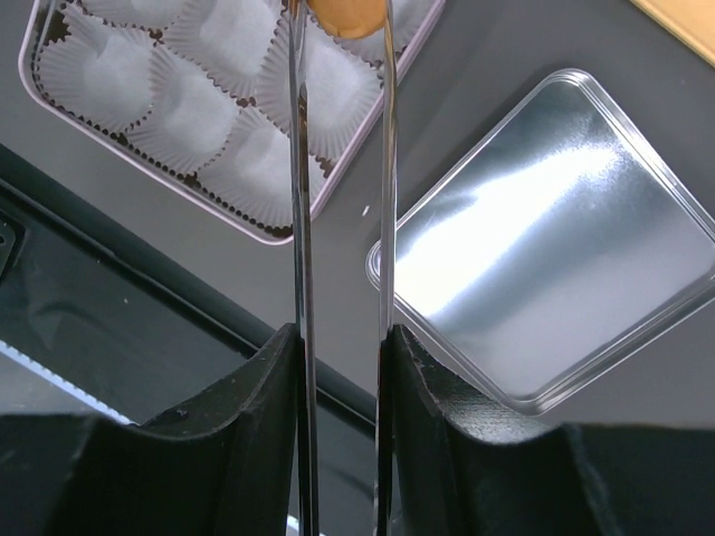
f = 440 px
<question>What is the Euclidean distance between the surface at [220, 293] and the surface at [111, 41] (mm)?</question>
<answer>Just about 181 millimeters.</answer>
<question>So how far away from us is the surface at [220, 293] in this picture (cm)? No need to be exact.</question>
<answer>Depth: 34 centimeters.</answer>
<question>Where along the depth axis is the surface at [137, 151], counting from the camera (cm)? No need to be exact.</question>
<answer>Roughly 27 centimeters from the viewpoint.</answer>
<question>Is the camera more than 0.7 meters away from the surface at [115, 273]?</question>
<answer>no</answer>
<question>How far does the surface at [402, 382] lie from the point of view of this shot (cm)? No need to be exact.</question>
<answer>Around 10 centimeters.</answer>
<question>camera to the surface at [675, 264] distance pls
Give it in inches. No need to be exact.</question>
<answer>12 inches or so.</answer>
